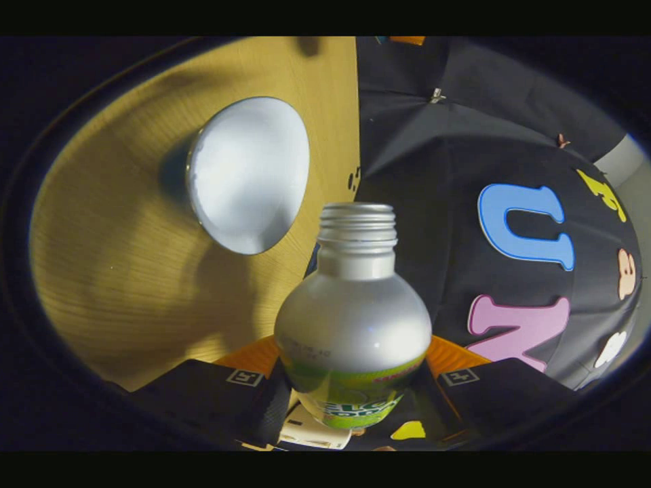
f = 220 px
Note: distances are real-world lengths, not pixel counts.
The distance separating the spot at (361, 371) and the spot at (344, 215) is roughly 3 inches.
The distance separating the spot at (306, 332) and the spot at (366, 314) is roughly 1 inch.
The distance separating the spot at (301, 307) and the spot at (405, 346) is roughly 2 inches.
